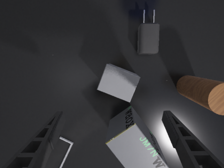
Relative to the camera, is point (29,69) farther off than the block seen at (118,82)?
yep
Let me know how far beyond the cylinder seen at (211,94) the charger seen at (148,37) sits along the viewing direction. [m]
0.040
Which is farther away in this picture, the box seen at (135,146) or the hex key seen at (66,153)?
hex key
Do you think point (139,102) or point (191,89) is closer to the camera?
point (191,89)
Give an estimate of the distance between the cylinder seen at (211,94) and the block seen at (118,82). [m]
0.091
